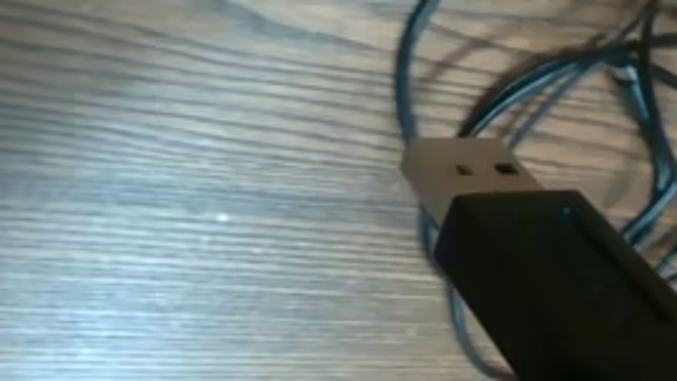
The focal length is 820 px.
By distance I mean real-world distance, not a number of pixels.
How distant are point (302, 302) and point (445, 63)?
4.26 inches

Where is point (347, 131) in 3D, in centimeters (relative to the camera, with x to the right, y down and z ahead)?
(0.4, -2.2, 29.5)

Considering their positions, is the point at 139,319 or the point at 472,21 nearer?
the point at 472,21

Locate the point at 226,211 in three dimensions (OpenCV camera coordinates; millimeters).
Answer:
(-40, 7, 299)

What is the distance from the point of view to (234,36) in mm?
270

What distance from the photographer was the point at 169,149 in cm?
28.3

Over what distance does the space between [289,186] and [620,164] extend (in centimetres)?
13.8

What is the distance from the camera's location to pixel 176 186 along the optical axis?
28.9 centimetres

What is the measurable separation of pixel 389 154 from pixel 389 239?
37 millimetres

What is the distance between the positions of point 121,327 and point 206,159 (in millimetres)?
74

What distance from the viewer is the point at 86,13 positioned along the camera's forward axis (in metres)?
0.26

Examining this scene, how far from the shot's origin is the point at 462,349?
1.163 ft

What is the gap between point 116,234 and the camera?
292 mm

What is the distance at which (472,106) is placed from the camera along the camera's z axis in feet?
0.99

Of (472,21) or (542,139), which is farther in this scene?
(542,139)

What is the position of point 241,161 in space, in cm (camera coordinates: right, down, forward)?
(-3.3, -1.0, 29.1)

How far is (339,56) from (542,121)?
0.286 ft

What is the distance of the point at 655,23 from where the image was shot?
30.4cm

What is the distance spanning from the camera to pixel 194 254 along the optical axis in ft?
0.99

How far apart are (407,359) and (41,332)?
0.476ft
